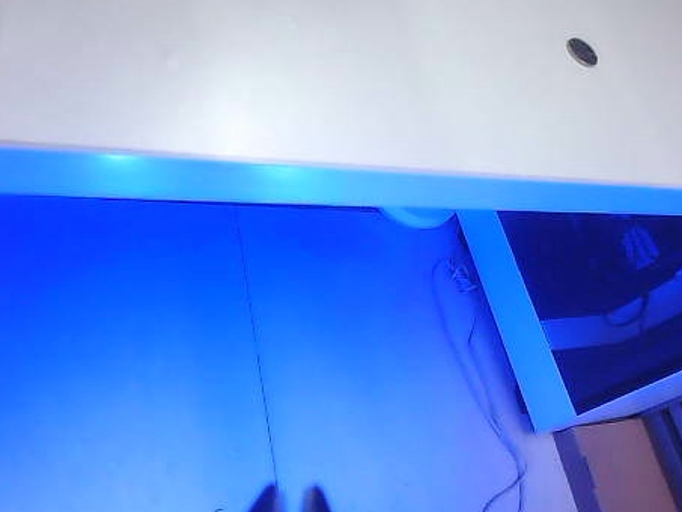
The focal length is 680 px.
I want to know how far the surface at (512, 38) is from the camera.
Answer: around 0.329 m
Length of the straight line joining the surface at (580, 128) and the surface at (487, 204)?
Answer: around 0.070 m
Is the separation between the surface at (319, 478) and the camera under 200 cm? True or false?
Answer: true
